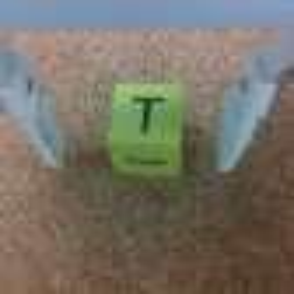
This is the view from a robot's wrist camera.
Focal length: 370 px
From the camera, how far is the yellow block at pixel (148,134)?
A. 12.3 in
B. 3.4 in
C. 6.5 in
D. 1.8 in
C.
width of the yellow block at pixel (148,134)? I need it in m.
0.032 m
